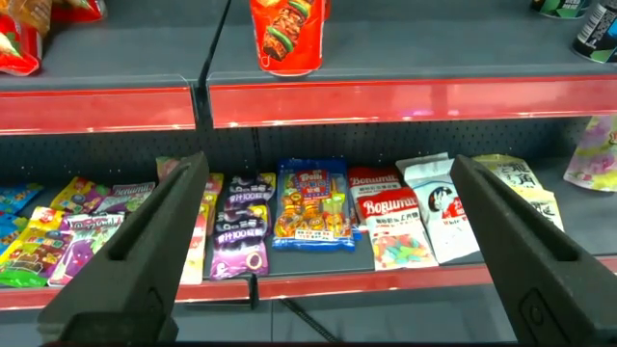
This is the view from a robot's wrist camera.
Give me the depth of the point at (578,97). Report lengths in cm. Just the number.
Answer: 31.7
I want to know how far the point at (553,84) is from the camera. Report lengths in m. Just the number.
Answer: 0.310
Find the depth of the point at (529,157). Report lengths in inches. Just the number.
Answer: 33.0
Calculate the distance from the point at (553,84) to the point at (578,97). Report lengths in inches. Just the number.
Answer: 1.3
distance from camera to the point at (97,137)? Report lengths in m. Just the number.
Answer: 0.705
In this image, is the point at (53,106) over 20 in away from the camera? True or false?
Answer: false
